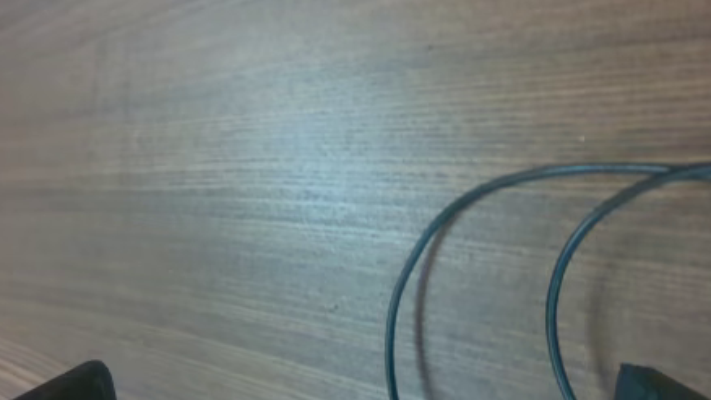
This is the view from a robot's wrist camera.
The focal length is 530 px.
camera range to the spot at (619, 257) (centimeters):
17.1
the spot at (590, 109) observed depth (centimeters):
18.0
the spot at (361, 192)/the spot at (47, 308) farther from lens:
spot at (47, 308)
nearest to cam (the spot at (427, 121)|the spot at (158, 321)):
spot at (427, 121)
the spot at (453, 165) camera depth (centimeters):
20.8
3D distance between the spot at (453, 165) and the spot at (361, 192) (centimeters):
4.5
